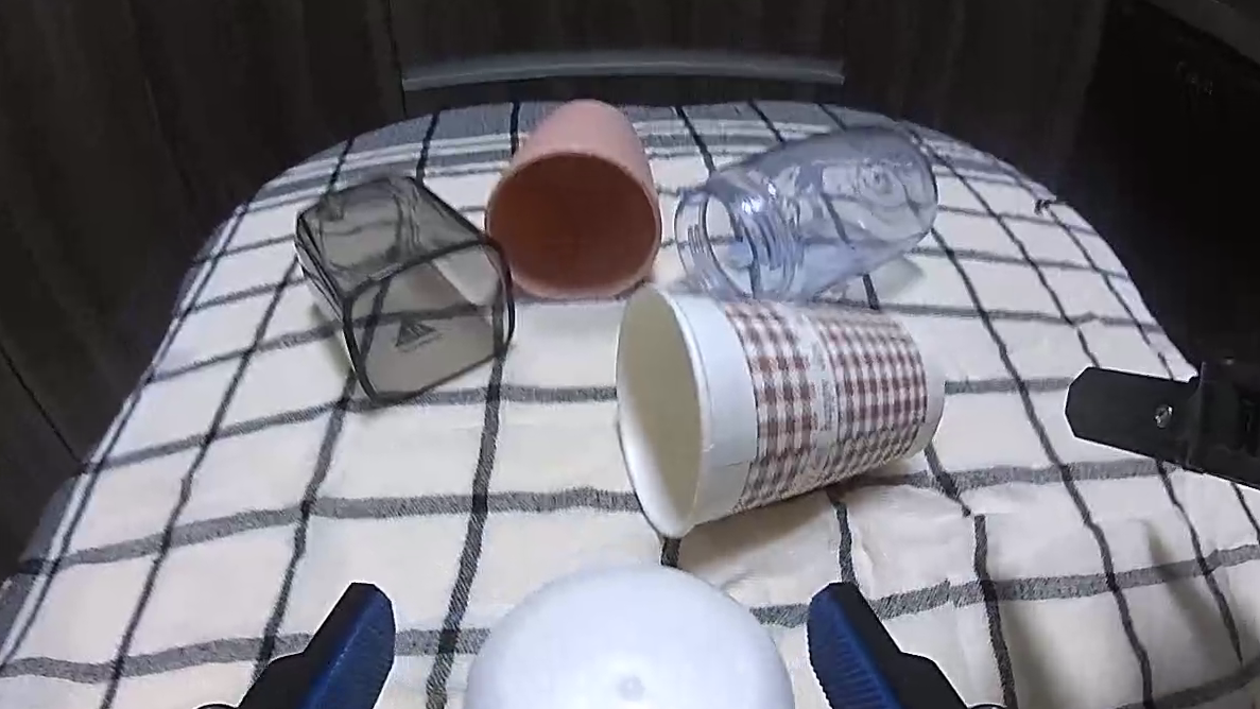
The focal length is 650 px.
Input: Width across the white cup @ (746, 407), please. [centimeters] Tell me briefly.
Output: The physical width of the white cup @ (746, 407) comes out to 5.7 centimeters.
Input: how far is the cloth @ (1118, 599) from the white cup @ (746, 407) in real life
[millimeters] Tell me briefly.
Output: The estimated distance from the cloth @ (1118, 599) to the white cup @ (746, 407) is 165 millimeters.
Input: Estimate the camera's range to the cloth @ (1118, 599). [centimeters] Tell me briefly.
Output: From the lens, the cloth @ (1118, 599) is about 17.4 centimeters away.
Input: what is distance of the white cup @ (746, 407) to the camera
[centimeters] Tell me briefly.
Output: Looking through the camera, the white cup @ (746, 407) is about 16.3 centimeters away.
